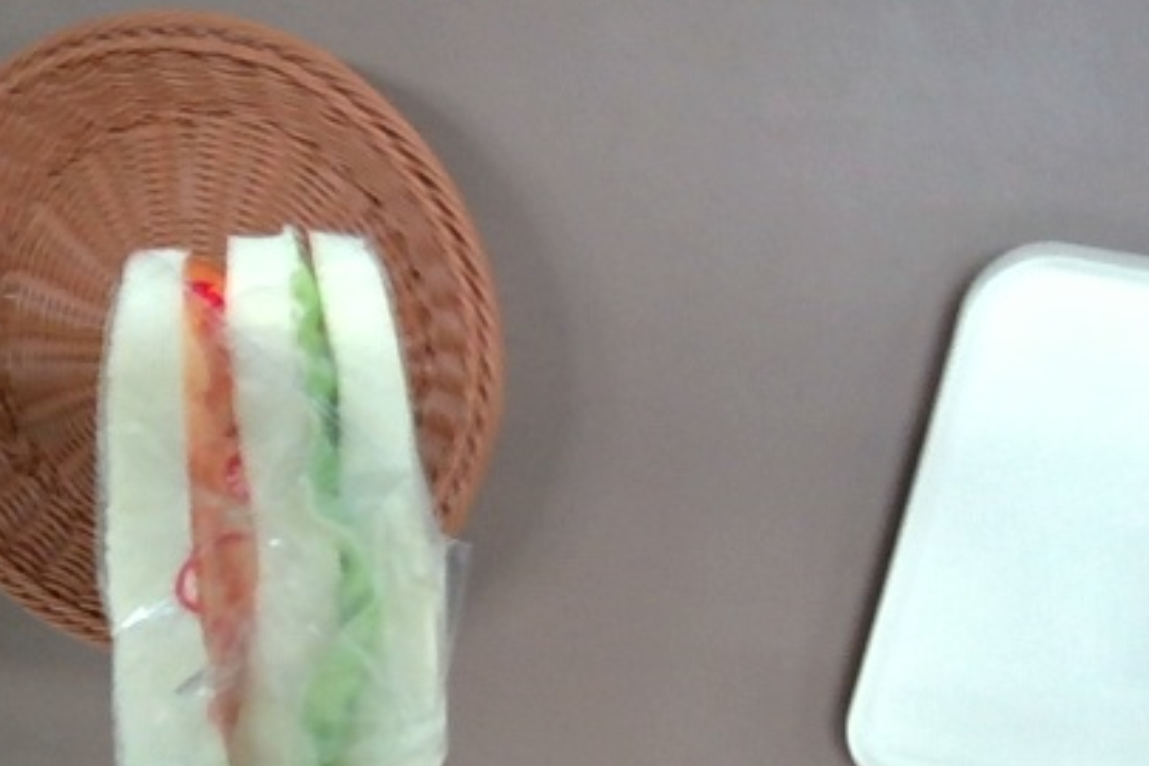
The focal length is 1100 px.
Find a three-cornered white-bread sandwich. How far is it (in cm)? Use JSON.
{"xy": [270, 546], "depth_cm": 13.2}
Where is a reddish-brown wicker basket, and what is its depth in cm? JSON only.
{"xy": [140, 131], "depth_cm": 51.1}
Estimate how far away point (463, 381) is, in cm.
48.3
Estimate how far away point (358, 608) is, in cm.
13.2
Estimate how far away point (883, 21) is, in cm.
46.8
